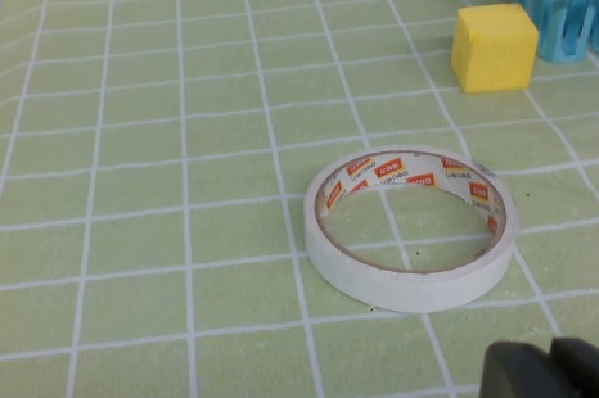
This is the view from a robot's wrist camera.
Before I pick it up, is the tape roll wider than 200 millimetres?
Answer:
no
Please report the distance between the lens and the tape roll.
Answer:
Depth: 335 millimetres.
